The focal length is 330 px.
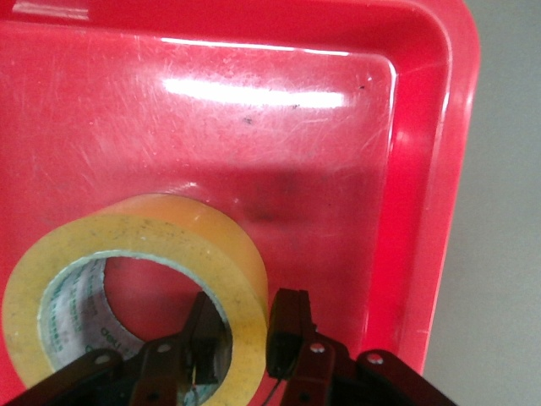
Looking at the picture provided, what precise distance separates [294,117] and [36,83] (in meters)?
0.129

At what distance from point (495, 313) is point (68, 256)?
22.3cm

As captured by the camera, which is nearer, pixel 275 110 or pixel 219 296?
pixel 219 296

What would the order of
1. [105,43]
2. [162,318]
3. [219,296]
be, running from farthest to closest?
1. [162,318]
2. [105,43]
3. [219,296]

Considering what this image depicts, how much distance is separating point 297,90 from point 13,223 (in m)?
0.166

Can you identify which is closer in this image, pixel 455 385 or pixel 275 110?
pixel 275 110

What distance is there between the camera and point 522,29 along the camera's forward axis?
0.159 m

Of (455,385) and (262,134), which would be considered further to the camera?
(455,385)

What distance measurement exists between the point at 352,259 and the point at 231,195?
0.075 m

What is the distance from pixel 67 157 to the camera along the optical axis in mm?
167

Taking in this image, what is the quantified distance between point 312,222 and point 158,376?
0.109 meters

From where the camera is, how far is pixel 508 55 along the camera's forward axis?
0.161 metres

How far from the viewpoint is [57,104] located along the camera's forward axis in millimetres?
162

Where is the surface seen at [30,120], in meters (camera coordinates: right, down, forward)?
(-0.122, -0.042, 0.163)

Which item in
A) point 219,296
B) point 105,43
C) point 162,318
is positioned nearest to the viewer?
point 219,296

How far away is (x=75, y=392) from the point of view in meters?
0.090

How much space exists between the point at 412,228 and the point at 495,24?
10.8cm

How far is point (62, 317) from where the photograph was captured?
150 millimetres

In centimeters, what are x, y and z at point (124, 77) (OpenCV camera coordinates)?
(-7.3, -6.3, 16.0)

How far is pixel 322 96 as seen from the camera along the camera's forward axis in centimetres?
16.3

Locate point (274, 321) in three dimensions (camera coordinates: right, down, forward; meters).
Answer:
(0.001, 0.045, 0.124)

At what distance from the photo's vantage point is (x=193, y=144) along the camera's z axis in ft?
0.547

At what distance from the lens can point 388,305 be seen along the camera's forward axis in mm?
171
